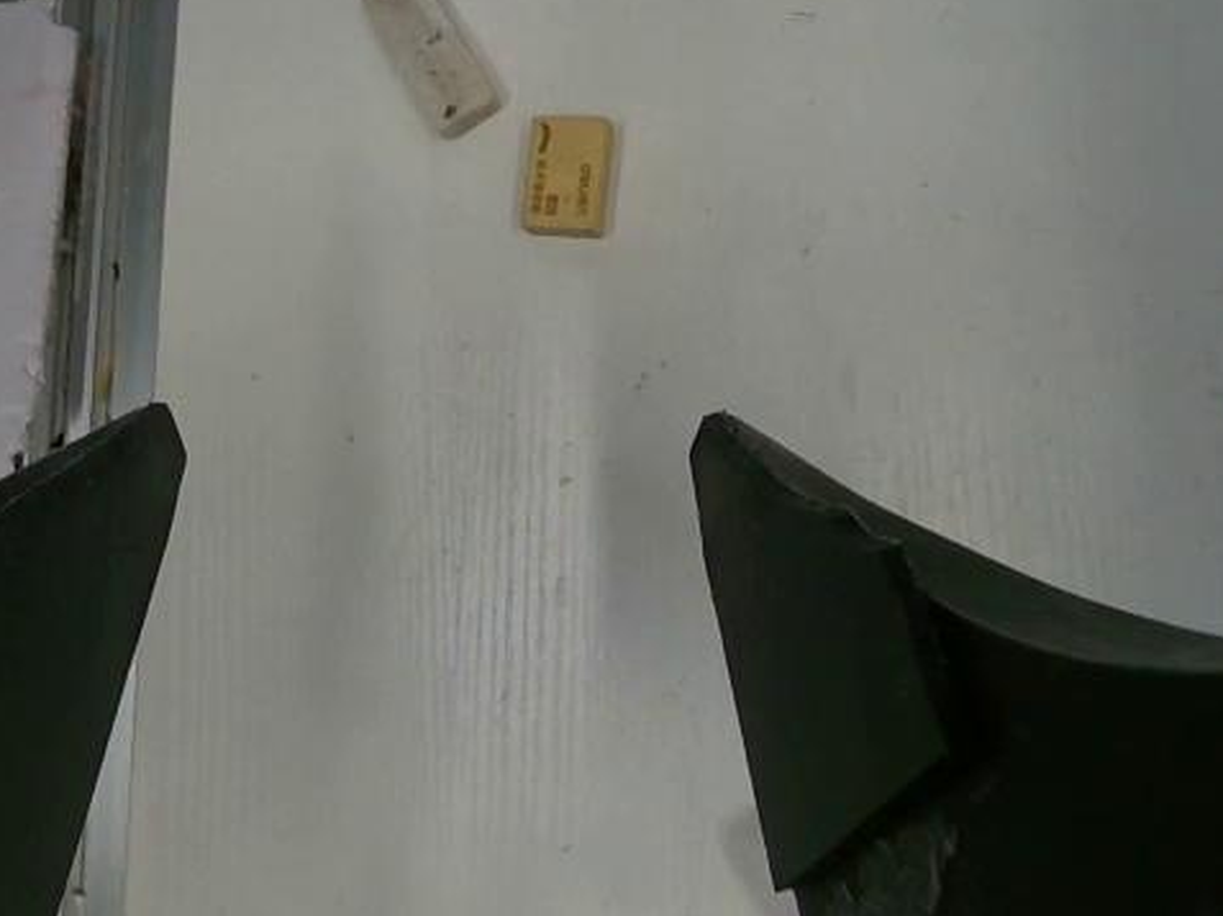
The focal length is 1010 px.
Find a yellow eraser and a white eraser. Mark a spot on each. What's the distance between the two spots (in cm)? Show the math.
Yellow eraser: pixel (570, 150), depth ≈ 27.9 cm
White eraser: pixel (429, 47), depth ≈ 29.9 cm
Difference in the image plane ≈ 5.3 cm
Depth difference = 29.9 − 27.9 = 2.0 cm
Distance = √(difference in the image plane² + depth difference²) = √(5.3² + 2.0²) = 5.7 cm
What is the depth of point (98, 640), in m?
0.120
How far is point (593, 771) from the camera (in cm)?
26.2
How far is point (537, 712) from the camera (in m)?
0.268
